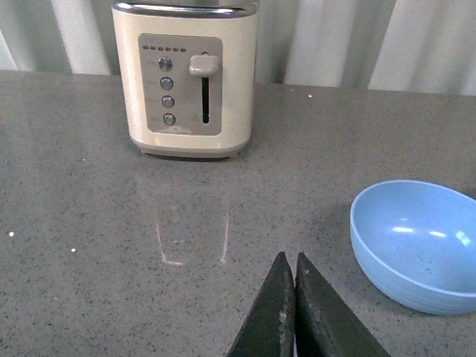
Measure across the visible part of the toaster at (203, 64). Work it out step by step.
Physical size ≈ 14.2 cm
Edges: (119, 59), (254, 67)
Apparent size = sqrt((254 - 119)^2 + (67 - 59)^2) = 135 px
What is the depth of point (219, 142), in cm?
44.8
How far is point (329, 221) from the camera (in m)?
0.396
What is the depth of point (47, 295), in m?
0.305
